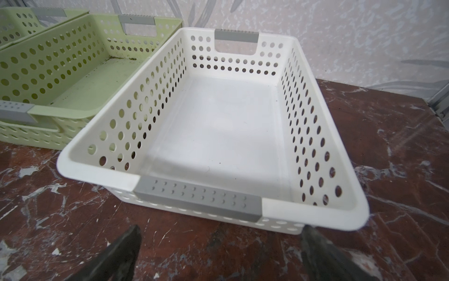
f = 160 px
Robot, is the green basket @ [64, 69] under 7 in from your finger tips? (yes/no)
no
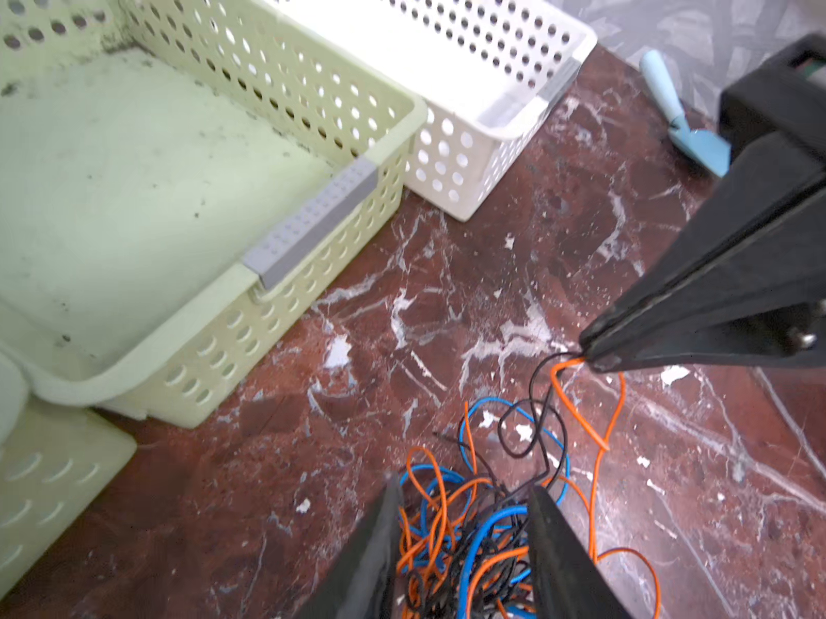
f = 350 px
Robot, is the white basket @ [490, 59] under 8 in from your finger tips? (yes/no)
no
